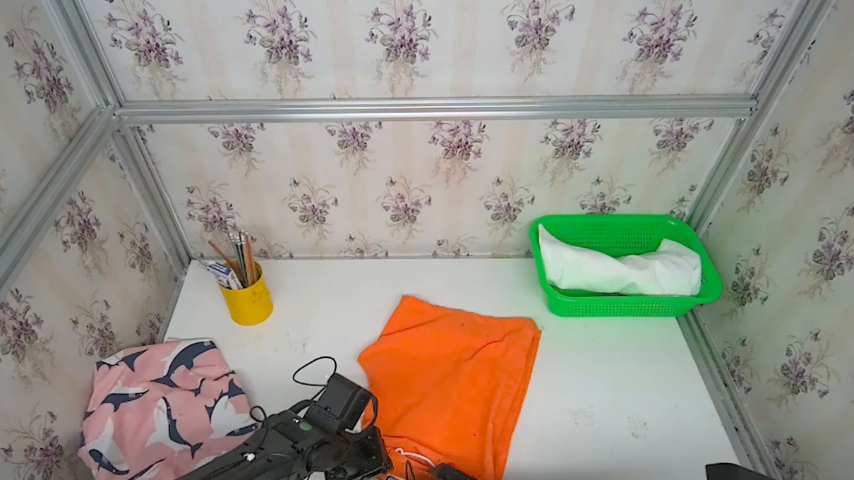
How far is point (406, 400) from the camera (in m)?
0.986
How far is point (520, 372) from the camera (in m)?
0.998
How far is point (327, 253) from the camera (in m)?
1.264
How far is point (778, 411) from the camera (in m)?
0.963
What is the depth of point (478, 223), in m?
1.208
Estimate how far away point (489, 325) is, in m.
1.101
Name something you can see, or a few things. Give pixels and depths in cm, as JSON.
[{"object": "white shorts", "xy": [669, 267], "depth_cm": 109.7}, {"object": "green plastic basket", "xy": [618, 238], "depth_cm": 122.8}]
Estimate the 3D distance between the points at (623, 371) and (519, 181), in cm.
45.6
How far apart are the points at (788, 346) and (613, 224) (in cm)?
43.0
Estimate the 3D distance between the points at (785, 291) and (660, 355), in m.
0.245
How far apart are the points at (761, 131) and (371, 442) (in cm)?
93.6
